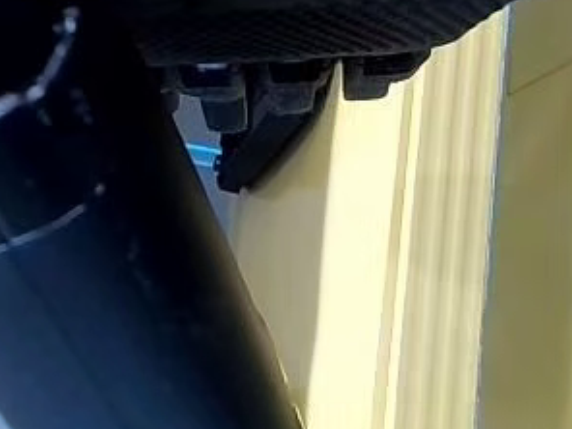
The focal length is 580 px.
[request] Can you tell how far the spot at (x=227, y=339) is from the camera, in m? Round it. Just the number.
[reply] 0.06
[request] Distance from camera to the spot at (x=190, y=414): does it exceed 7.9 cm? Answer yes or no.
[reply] No
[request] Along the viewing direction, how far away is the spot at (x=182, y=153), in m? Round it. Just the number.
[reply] 0.06
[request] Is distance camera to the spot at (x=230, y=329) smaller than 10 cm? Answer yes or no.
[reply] Yes
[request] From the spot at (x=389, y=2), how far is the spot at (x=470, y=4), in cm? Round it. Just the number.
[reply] 1
